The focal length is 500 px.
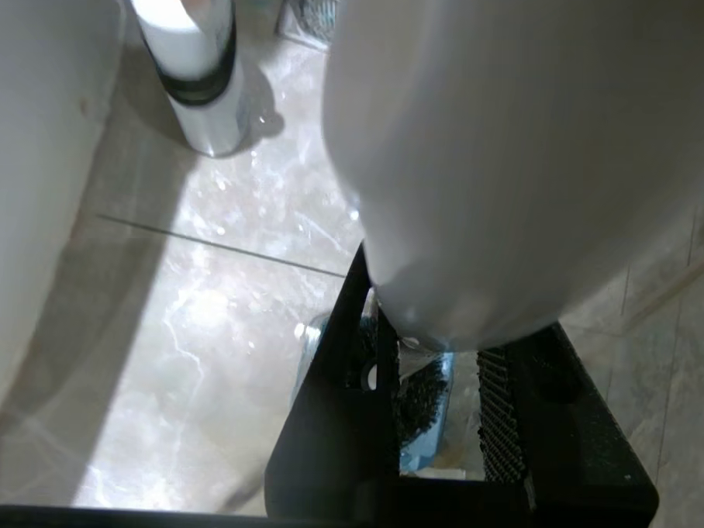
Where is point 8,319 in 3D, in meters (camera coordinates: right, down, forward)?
(-0.313, 0.051, 0.475)

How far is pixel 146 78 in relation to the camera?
54.1 cm

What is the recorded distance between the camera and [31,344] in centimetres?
49.7

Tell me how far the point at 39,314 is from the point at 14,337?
0.029 m

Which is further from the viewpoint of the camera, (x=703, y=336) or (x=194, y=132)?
(x=703, y=336)

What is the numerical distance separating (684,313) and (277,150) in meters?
0.545

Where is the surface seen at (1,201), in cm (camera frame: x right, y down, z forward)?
(-28.5, -5.0, 42.6)

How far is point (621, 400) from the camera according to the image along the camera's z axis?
568 mm

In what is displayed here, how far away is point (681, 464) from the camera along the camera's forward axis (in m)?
0.564

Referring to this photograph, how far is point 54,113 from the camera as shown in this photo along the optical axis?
467 mm

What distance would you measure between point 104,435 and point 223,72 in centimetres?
36.1

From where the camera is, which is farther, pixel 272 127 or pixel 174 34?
pixel 272 127

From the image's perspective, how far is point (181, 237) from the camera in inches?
20.96

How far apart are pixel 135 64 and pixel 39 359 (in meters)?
0.313

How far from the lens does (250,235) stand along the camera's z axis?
544 millimetres

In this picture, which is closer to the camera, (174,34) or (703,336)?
(174,34)

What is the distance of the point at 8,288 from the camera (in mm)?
464

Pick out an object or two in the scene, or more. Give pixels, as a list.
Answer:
- toilet brush [509, 184]
